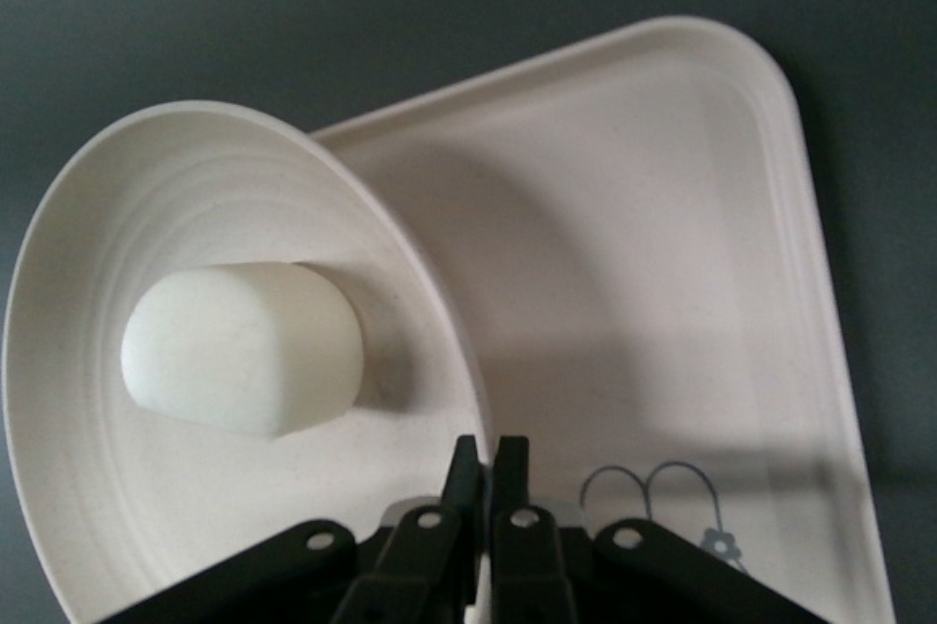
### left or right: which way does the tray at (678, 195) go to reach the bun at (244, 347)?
Left

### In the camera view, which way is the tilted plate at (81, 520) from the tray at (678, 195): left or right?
Left

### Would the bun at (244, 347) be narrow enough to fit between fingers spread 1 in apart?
Nope

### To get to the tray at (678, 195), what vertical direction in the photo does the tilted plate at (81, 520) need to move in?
Up

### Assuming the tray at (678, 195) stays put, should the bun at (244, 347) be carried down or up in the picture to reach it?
Up

